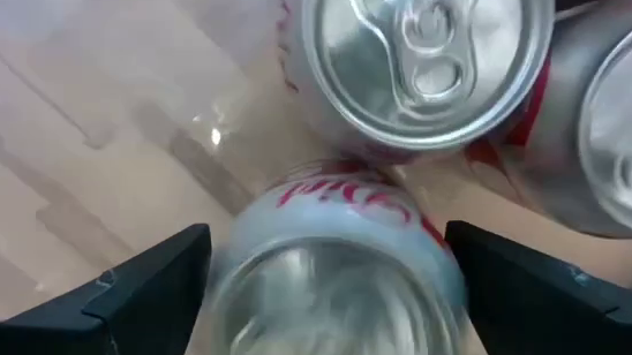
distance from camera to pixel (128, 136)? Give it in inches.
approx. 8.0 in
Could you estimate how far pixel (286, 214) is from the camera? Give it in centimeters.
approx. 8.2 cm
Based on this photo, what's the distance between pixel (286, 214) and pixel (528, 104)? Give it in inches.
approx. 2.6 in
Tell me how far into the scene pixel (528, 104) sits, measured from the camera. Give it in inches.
approx. 3.7 in
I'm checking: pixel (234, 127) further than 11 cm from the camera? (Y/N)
Y
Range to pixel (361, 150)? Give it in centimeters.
approx. 10.0 cm
